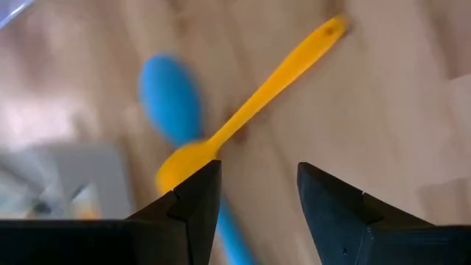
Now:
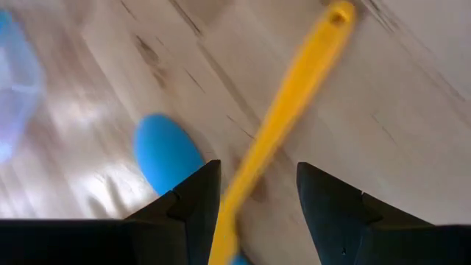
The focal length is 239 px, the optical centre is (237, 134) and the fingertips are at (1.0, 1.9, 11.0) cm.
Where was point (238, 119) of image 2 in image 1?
[239, 78]
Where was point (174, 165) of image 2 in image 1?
[175, 104]
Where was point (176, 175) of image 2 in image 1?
[176, 113]
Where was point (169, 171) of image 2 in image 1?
[170, 108]
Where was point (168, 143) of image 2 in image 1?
[173, 83]
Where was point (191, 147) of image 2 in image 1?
[193, 90]
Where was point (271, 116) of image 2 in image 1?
[264, 85]
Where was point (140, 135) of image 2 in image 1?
[147, 72]
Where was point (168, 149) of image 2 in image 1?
[173, 88]
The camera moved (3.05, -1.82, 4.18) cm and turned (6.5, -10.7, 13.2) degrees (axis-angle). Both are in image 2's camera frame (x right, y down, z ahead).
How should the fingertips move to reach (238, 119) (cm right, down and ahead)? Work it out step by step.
In image 1: (239, 78)
Lens distortion: small
Without the rotation = (239, 78) rotated by (-6.5, 10.7, -13.2) degrees = (274, 101)
Parallax in x = 274 − 238 = 36 px
Pixels from centre = 274 − 237 = 37 px
Depth = (focal length × move right − pixels from centre × move ahead) ÷ parallax = (239 × 3.05 − 37 × 4.18) ÷ 36 = (728.95 − 154.66) ÷ 36 = 574.29 ÷ 36 = 16.0 cm
Right of the camera = (x − centre x) × depth ÷ focal length = (238 − 237) × 16.0 ÷ 239 = 0.1 cm
Down from the camera = (y − centre y) × depth ÷ focal length = (119 − 134) × 16.0 ÷ 239 = -1.0 cm
Offset = (right, down, depth) − fingertips = (0.1, -1.0, 16.0) − (1.0, 1.9, 11.0) = (-0.9, -2.9, 5.0) cm
If I closed now, would that point be between the fingertips? no
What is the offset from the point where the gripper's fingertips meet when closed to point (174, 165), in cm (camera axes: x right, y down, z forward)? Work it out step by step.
In image 1: (175, 104)
Lens distortion: small
Without the rotation = (175, 104) rotated by (-6.5, 10.7, -13.2) degrees = (219, 141)
Parallax in x = 219 − 174 = 45 px
Pixels from centre = 219 − 237 = -18 px
Depth = (focal length × move right − pixels from centre × move ahead) ÷ parallax = (239 × 3.05 − (-18) × 4.18) ÷ 45 = (728.95 − (-75.24)) ÷ 45 = 804.19 ÷ 45 = 17.9 cm
Right of the camera = (x − centre x) × depth ÷ focal length = (174 − 237) × 17.9 ÷ 239 = -4.7 cm
Down from the camera = (y − centre y) × depth ÷ focal length = (165 − 134) × 17.9 ÷ 239 = 2.3 cm
Offset = (right, down, depth) − fingertips = (-4.7, 2.3, 17.9) − (1.0, 1.9, 11.0) = (-5.7, 0.4, 6.9) cm
If I closed now, would that point be between the fingertips? no
